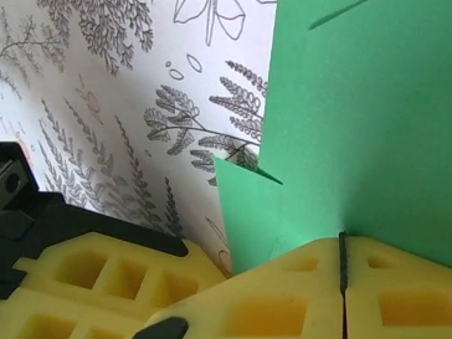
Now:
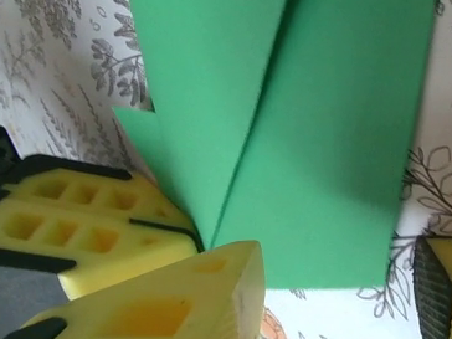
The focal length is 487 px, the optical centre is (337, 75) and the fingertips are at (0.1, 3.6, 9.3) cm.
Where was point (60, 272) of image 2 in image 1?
out of view
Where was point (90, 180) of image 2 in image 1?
[134, 254]
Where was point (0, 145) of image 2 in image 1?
[13, 171]
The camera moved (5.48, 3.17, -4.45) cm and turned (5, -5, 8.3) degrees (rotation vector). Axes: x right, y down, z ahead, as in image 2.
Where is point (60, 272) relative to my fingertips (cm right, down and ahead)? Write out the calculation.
In image 1: out of view, so can't triangulate
Depth by eye ≈ 13.4 cm
Right of the camera ≈ -7.8 cm
Down from the camera ≈ 5.5 cm
From the fingertips = (right, down, depth) - fingertips = (-7.8, 5.5, 13.4) - (0.1, 3.6, 9.3) = (-7.9, 1.9, 4.1) cm
If I closed now, would that point be between the fingertips? no
